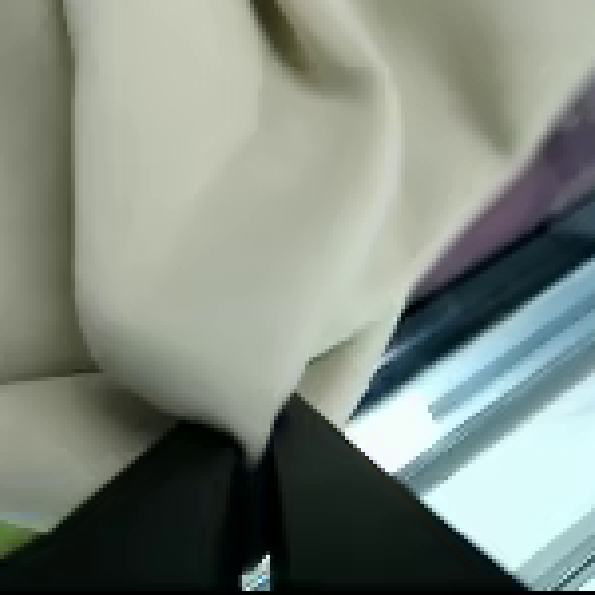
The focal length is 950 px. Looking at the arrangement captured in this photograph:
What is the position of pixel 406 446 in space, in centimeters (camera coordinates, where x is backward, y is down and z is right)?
(-40.2, 6.2, 4.5)

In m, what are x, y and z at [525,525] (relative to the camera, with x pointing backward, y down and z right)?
(-0.431, 0.101, 0.100)

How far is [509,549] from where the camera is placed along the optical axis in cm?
43.1

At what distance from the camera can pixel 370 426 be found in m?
0.39

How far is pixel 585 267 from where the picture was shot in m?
0.45

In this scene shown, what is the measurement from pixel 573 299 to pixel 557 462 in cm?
7.4

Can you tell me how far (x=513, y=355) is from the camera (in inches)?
16.89

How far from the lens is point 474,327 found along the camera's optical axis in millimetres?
417

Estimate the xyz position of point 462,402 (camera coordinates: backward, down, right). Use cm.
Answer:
(-41.5, 4.5, 7.0)

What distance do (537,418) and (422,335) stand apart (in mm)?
74

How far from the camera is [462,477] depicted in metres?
0.42

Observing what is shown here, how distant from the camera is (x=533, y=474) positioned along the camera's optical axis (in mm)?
434

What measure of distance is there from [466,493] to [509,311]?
82 millimetres

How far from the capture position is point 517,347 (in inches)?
16.92

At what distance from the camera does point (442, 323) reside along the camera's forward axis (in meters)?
0.41
